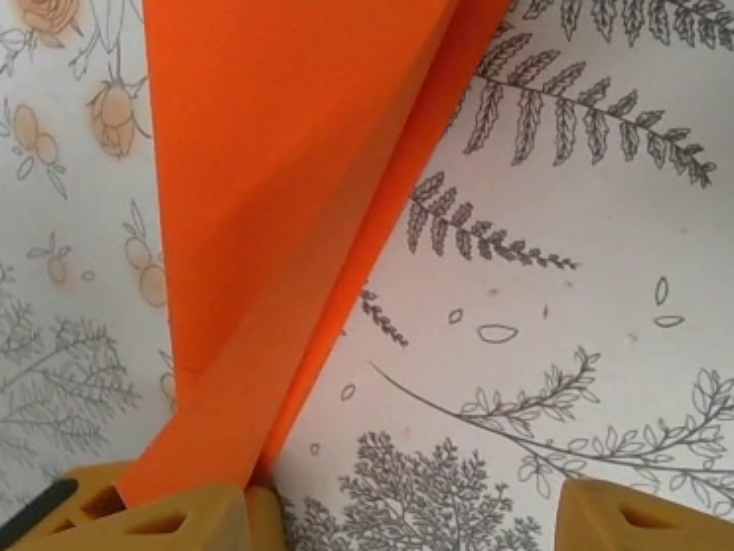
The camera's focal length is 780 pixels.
What's the z-distance of the spot at (727, 295) from the camera (cm)?
=> 12.6 cm
What's the straight distance from the spot at (101, 301) over to the spot at (294, 115) (cm)?
=> 10.1 cm
In this picture, how far from the camera is the spot at (294, 115) (cm)?
=> 15.6 cm
In this picture, how far from the camera is the spot at (419, 356) (cm)?
=> 16.7 cm
Need the closer of the spot at (352, 267) and the spot at (101, 301) to the camera.
=> the spot at (352, 267)
